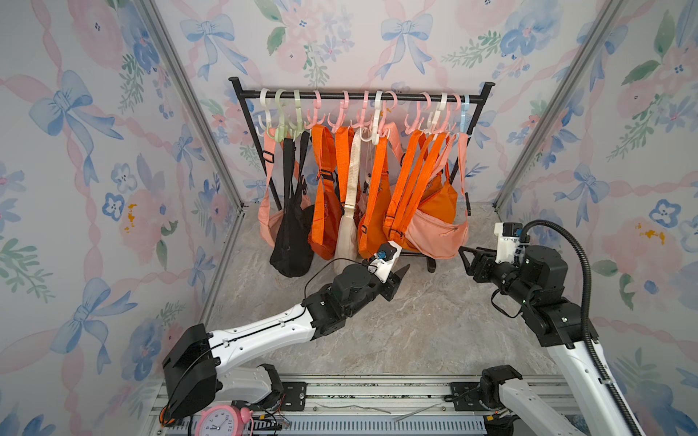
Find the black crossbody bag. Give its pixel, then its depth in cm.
(291, 247), 84.3 cm
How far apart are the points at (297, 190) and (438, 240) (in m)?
0.514
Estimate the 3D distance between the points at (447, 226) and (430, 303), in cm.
27.6
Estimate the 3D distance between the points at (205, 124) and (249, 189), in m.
0.327
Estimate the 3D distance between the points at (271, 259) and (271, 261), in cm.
0.8
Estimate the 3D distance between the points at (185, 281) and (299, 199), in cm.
46.0
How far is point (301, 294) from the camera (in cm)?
95.9
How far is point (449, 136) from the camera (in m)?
0.732
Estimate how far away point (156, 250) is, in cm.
73.7
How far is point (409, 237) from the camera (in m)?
0.911
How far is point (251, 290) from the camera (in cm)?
97.4
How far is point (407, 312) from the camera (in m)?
0.919
